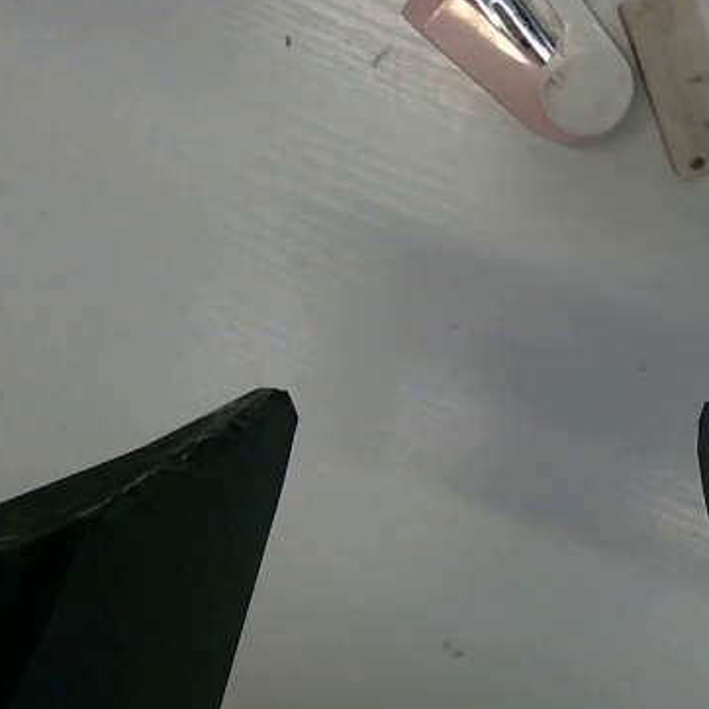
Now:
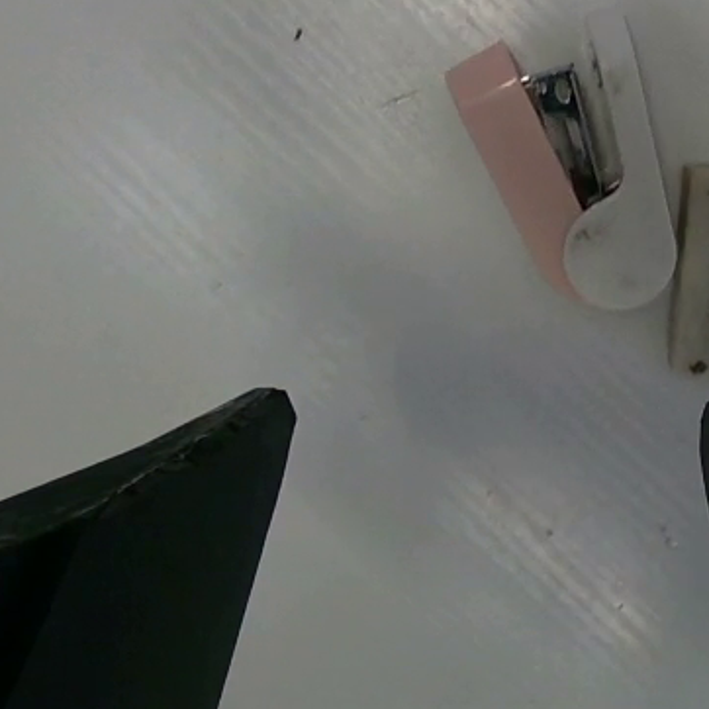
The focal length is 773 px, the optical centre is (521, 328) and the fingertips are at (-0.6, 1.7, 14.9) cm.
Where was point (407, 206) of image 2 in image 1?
[420, 136]
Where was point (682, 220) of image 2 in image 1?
[632, 47]
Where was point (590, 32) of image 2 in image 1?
out of view
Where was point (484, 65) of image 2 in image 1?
out of view
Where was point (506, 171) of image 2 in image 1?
[473, 62]
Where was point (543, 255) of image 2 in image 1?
[528, 115]
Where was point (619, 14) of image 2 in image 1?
out of view
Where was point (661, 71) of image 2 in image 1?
out of view
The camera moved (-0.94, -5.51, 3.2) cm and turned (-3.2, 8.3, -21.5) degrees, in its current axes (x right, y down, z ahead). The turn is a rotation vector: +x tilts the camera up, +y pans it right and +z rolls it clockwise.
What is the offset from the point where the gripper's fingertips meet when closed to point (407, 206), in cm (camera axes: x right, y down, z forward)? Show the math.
Match in image 1: (420, 136)
Lens distortion: small
Corrected for the turn = (420, 136) rotated by (3.2, -8.3, 21.5) degrees = (393, 39)
Shift in y = 39 - 206 = -167 px
Pixels from centre = 39 - 328 = -289 px
Depth = (focal length × move down - pixels from centre × move ahead) / shift = (773 × (-5.51) - (-289) × 3.2) / (-167) = (-4259.23 - (-924.8)) / (-167) = -3334.43 / (-167) = 20.0 cm
Right of the camera = (x - centre x) × depth / focal length = (407 - 521) × 20.0 / 773 = -2.9 cm
Down from the camera = (y - centre y) × depth / focal length = (206 - 328) × 20.0 / 773 = -3.2 cm
From the fingertips = (right, down, depth) - fingertips = (-2.9, -3.2, 20.0) - (-0.6, 1.7, 14.9) = (-2.3, -4.9, 5.1) cm
Between the fingers? no
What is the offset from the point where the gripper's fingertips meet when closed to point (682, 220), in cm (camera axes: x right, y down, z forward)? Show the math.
Match in image 1: (632, 47)
Lens distortion: small
Corrected for the turn = (632, 47) rotated by (3.2, -8.3, 21.5) degrees = (626, 44)
Shift in y = 44 - 220 = -176 px
Pixels from centre = 44 - 328 = -284 px
Depth = (focal length × move down - pixels from centre × move ahead) / shift = (773 × (-5.51) - (-284) × 3.2) / (-176) = (-4259.23 - (-908.8)) / (-176) = -3350.43 / (-176) = 19.0 cm
Right of the camera = (x - centre x) × depth / focal length = (682 - 521) × 19.0 / 773 = 4.0 cm
Down from the camera = (y - centre y) × depth / focal length = (220 - 328) × 19.0 / 773 = -2.7 cm
From the fingertips = (right, down, depth) - fingertips = (4.0, -2.7, 19.0) - (-0.6, 1.7, 14.9) = (4.6, -4.4, 4.1) cm
Between the fingers? no
